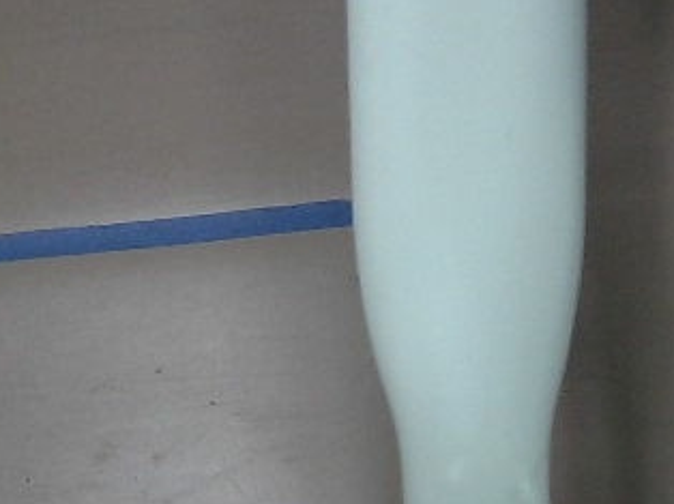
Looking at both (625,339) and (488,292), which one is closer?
(488,292)

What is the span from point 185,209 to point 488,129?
0.804ft

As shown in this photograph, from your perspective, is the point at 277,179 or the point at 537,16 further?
the point at 277,179

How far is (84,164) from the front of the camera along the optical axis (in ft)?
1.227

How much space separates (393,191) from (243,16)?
0.242 meters

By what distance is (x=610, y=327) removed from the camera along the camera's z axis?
1.171ft

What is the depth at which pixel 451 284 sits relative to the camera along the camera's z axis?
0.458ft

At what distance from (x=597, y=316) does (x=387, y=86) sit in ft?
0.777

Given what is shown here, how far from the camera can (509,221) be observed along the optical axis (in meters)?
0.139

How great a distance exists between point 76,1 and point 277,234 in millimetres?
108

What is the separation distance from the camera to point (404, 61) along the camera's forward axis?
14.0 centimetres

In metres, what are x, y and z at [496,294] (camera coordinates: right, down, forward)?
(0.022, 0.006, 0.139)

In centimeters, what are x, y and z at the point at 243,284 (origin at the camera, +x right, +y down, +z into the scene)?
(-3.4, 1.2, 36.9)

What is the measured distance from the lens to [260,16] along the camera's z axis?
368 mm

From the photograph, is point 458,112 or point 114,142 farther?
point 114,142

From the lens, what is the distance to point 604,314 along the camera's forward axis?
14.06 inches

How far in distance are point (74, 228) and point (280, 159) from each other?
7.9cm

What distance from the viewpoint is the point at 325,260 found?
14.42 inches

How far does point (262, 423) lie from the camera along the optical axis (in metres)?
0.369

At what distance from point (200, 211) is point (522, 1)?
0.804ft

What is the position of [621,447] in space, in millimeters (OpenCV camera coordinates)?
(105, 72, 357)
